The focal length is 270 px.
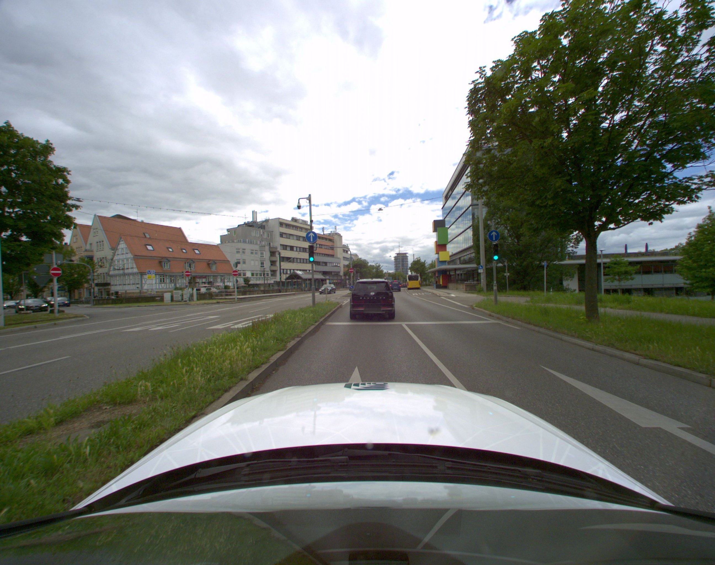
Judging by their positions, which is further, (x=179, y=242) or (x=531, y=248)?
(x=179, y=242)

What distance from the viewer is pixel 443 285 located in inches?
1853

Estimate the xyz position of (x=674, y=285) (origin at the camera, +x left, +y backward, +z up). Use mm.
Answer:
(-43630, -37421, -568)

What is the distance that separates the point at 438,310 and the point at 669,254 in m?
46.4

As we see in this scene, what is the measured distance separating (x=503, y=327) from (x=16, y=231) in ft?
95.9

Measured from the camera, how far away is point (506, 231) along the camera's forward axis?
2849 centimetres

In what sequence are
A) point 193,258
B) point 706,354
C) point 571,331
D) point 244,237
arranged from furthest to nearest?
point 244,237 > point 193,258 > point 571,331 > point 706,354

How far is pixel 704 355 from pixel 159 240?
6733 cm

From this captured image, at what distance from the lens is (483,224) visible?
103 feet

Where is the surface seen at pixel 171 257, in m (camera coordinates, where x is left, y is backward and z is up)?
(36.57, -51.25, 4.36)

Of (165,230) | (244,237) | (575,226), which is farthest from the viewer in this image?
(244,237)

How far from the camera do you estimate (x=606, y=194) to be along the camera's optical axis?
7.60 metres

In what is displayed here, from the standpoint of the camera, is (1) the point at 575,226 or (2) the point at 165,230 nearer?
(1) the point at 575,226

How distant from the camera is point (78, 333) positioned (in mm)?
9788

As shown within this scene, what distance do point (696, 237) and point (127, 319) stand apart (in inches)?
1678

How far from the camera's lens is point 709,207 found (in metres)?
22.9

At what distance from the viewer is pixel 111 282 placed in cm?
5062

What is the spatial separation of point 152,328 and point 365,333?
831 cm

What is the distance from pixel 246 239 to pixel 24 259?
61.9m

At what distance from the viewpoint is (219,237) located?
79166 millimetres

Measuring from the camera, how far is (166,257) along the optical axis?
50497mm

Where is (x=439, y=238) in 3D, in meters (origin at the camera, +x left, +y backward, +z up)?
(-13.44, -46.90, 7.35)

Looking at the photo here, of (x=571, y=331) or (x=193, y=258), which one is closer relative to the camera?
(x=571, y=331)
